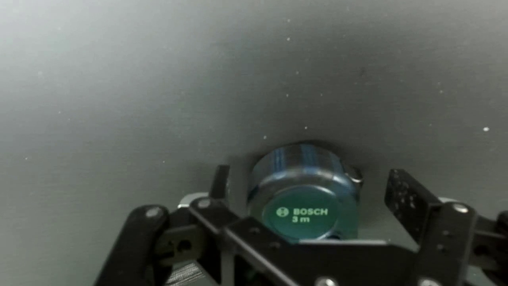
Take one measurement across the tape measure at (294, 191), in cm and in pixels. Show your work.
Real span ≈ 5.6 cm
Edges: (249, 187), (358, 197)
Span in pixels = √((358 - 249)² + (197 - 187)²) = 109 px
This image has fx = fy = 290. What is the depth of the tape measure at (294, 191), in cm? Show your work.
Depth = focal length · real span / span in pixels = 290 · 5.6 / 109 = 14.9 cm
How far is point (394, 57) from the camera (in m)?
0.147
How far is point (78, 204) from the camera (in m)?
0.199
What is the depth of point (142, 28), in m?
0.147
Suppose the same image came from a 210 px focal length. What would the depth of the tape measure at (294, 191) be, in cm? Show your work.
Depth = focal length · real span / span in pixels = 210 · 5.6 / 109 = 10.8 cm
